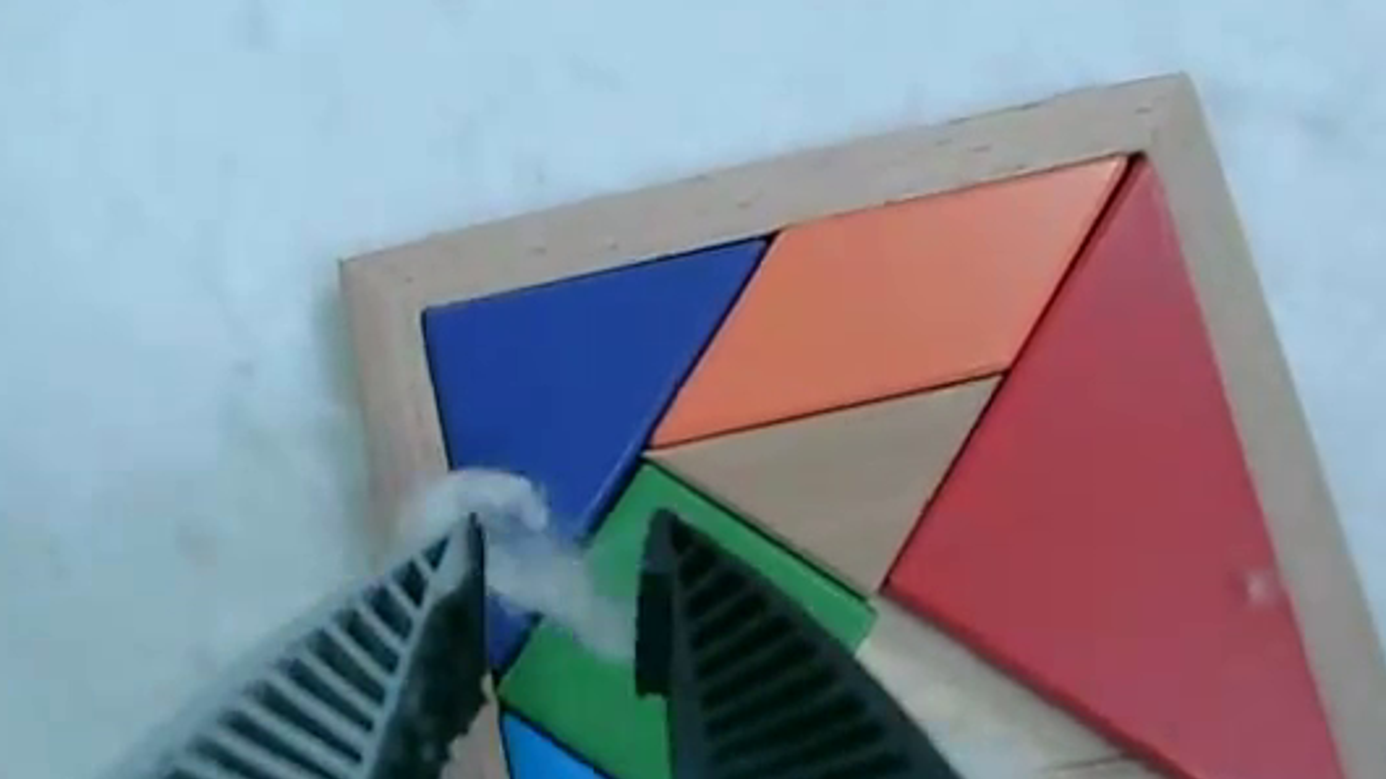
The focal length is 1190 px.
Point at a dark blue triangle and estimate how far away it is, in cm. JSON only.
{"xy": [555, 377], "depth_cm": 14.4}
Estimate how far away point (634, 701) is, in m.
0.14
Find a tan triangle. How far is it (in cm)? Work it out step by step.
Pixel: (840, 482)
Endpoints: (821, 414), (859, 590)
Size in the image = √((859 − 821)² + (590 − 414)²) = 180 px
Physical size ≈ 2.1 cm
Depth = focal length × physical size ÷ size in the image = 1190 × 2.1 ÷ 180 = 13.9 cm
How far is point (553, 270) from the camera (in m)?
0.15
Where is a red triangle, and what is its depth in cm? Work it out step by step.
Pixel: (1089, 547)
Endpoints: (939, 624), (1264, 524)
Size in the image = √((1264 − 939)² + (624 − 524)²) = 340 px
Physical size ≈ 4.1 cm
Depth = focal length × physical size ÷ size in the image = 1190 × 4.1 ÷ 340 = 14.3 cm
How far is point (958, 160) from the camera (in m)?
0.15
